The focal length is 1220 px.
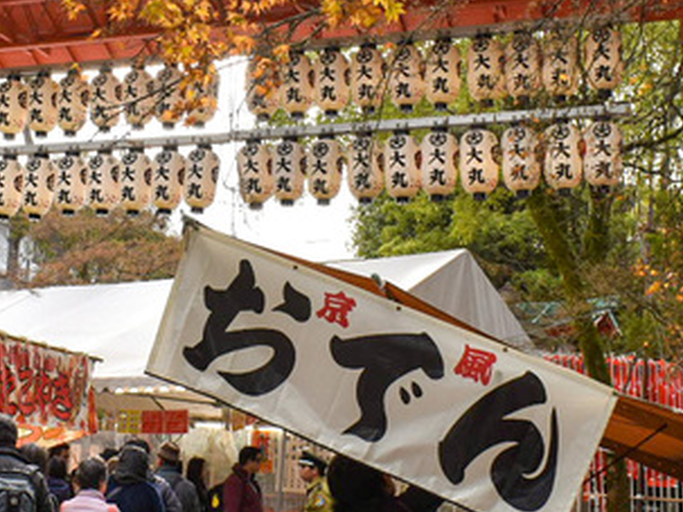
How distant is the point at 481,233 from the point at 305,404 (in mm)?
23357

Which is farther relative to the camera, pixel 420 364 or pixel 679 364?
pixel 679 364

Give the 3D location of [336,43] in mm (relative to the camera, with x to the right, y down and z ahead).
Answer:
(-55, -2630, 15014)

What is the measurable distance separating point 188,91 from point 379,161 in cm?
768

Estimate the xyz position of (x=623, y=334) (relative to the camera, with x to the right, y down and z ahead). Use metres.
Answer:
(4.74, 1.30, 21.61)

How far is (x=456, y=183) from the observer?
48.6 ft

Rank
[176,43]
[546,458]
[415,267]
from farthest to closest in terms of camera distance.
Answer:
1. [415,267]
2. [176,43]
3. [546,458]

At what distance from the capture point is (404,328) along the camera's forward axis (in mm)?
5576

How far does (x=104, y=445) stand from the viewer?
18.9 meters

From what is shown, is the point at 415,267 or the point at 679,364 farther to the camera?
the point at 679,364

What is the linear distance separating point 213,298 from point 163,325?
10.3 inches

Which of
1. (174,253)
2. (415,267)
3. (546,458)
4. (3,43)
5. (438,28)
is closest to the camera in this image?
(546,458)

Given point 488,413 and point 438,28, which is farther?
point 438,28

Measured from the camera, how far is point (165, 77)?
8.13m

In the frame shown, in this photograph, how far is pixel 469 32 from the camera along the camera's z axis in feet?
49.4

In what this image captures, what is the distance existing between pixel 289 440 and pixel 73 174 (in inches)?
205

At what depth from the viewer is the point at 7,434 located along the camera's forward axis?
752 cm

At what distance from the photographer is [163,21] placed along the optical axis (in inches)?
310

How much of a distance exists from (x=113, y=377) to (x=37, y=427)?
2.55 meters

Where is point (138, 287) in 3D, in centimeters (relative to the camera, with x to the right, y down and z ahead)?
(-256, 40, 1525)

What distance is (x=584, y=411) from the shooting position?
5535 mm

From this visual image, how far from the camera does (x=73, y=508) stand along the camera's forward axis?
30.5ft

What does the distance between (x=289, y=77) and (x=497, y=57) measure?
8.27ft
